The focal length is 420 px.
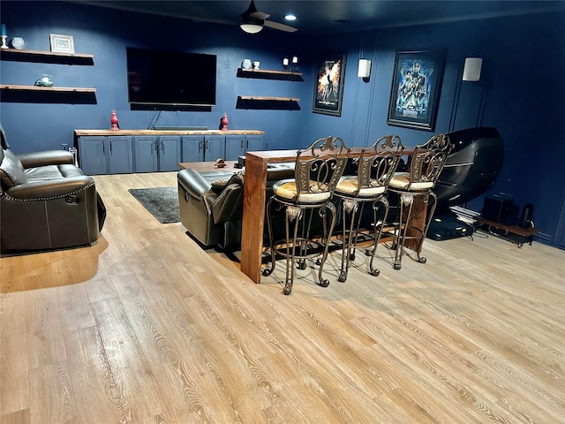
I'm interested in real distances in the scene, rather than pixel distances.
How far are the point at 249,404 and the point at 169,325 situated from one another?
33.3 inches

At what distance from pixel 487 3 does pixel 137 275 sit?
178 inches

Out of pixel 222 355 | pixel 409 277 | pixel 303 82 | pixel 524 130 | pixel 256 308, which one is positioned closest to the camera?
pixel 222 355

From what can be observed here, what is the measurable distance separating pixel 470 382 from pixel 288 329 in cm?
107

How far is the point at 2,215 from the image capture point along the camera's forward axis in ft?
10.8

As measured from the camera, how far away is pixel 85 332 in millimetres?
2490

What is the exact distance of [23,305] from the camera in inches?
108

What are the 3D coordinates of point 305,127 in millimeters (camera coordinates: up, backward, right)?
(1736, -8594, 482)

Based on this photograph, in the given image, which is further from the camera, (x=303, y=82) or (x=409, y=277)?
(x=303, y=82)

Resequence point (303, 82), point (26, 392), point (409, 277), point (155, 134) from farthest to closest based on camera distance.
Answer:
1. point (303, 82)
2. point (155, 134)
3. point (409, 277)
4. point (26, 392)

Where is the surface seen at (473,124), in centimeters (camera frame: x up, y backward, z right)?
(110, -524, 240)

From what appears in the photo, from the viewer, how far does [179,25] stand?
22.7 ft

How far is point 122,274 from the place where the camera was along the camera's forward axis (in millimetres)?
3271

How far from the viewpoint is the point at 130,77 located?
263 inches

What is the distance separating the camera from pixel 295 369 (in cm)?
228

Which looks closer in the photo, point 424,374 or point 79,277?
point 424,374

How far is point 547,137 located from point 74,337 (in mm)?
4786

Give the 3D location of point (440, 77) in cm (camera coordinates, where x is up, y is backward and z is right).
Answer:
(182, -564, 214)

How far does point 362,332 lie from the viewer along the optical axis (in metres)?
2.66

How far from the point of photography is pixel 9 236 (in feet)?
11.2

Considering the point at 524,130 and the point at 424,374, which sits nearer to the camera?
the point at 424,374

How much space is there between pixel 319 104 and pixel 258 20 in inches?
155

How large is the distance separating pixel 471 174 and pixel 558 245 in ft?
3.90
